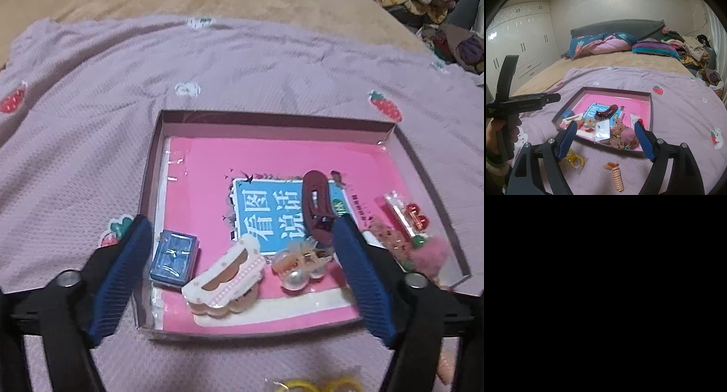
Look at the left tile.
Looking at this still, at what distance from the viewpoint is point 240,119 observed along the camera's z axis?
32.9 centimetres

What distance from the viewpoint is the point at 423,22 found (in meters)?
1.32

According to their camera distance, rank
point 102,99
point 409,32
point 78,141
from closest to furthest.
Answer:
point 78,141
point 102,99
point 409,32

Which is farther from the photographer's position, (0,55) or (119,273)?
(0,55)

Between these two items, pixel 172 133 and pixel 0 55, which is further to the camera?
pixel 0 55

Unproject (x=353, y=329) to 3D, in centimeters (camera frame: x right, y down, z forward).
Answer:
(9.5, 12.0, 23.1)

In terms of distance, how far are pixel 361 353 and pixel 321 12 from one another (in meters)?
0.79

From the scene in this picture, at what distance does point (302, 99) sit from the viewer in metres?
0.40

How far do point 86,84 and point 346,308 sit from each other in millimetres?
408

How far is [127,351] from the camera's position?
199mm

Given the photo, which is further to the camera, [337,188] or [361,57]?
[361,57]

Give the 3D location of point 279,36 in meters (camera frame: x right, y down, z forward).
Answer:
(0.072, -0.303, 0.510)

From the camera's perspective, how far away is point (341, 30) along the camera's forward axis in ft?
2.03

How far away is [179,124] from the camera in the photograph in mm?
322

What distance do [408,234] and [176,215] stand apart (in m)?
0.23

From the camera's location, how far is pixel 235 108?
1.203ft

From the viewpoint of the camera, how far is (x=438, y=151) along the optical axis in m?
0.39

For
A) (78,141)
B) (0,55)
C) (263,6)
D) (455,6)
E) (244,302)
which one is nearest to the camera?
(244,302)

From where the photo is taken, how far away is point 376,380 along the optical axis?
0.669ft

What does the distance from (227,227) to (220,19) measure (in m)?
0.44

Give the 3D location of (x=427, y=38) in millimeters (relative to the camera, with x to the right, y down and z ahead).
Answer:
(1034, -815, 1240)

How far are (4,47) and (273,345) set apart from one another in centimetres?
68.9

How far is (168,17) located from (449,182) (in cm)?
56.4
